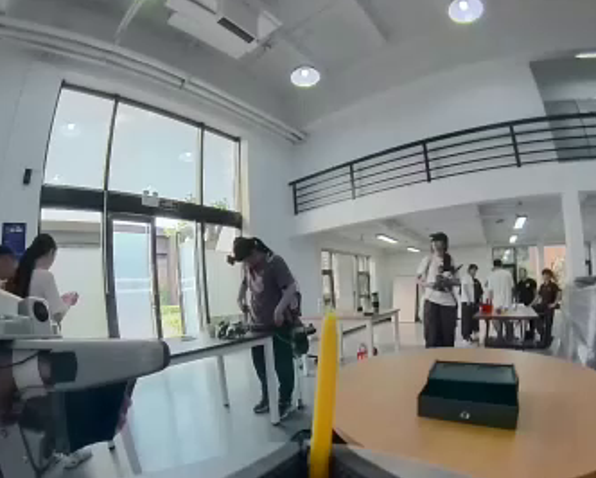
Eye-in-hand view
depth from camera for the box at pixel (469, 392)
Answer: The box at pixel (469, 392) is at a depth of 55.2 centimeters.
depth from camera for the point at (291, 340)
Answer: The point at (291, 340) is at a depth of 207.0 centimeters.
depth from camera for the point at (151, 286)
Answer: The point at (151, 286) is at a depth of 397.5 centimeters.
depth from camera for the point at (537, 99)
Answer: The point at (537, 99) is at a depth of 361.2 centimeters.
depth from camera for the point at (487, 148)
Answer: The point at (487, 148) is at a depth of 406.5 centimeters.
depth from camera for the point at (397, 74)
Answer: The point at (397, 74) is at a depth of 512.5 centimeters.
